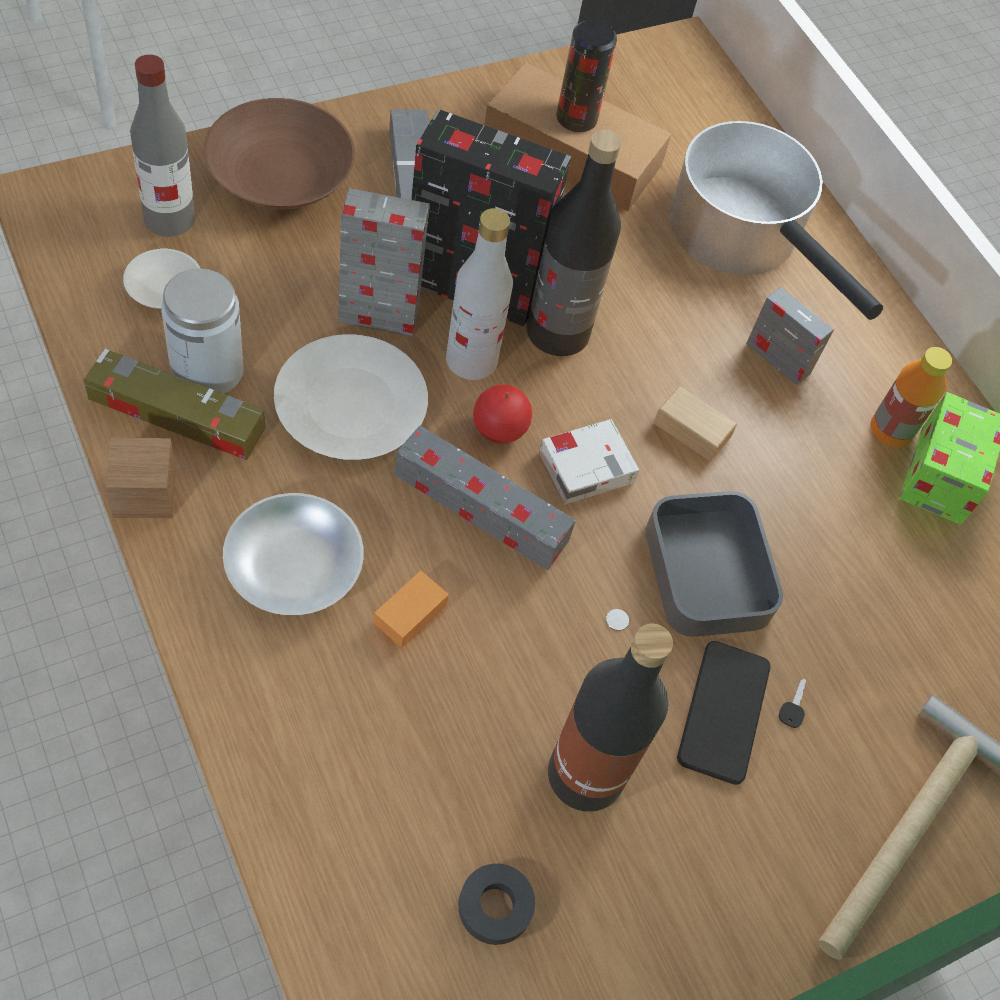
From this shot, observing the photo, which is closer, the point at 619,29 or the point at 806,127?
the point at 806,127

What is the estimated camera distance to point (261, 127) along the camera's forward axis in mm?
1662

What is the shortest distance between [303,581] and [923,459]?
68.3 cm

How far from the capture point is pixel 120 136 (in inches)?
113.96

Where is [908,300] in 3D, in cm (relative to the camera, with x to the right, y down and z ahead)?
(51.0, -24.9, 166.6)

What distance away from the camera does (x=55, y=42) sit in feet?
9.904

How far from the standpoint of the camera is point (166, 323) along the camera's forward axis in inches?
54.13

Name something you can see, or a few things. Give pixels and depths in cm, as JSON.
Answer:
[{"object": "box", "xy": [381, 261], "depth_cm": 144.1}, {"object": "bottle", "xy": [612, 723], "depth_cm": 110.8}]

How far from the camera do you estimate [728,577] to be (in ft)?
4.670

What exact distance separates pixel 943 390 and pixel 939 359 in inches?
1.67

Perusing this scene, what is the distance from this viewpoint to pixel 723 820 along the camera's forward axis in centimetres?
128.5

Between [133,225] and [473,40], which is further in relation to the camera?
[473,40]

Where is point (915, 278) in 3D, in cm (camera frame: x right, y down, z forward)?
(51.3, -27.4, 164.8)

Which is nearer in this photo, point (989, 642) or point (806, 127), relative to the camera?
point (989, 642)

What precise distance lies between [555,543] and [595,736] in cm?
28.5

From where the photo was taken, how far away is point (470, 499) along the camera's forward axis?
1.388 meters

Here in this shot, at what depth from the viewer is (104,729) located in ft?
7.243

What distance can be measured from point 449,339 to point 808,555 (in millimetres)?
462
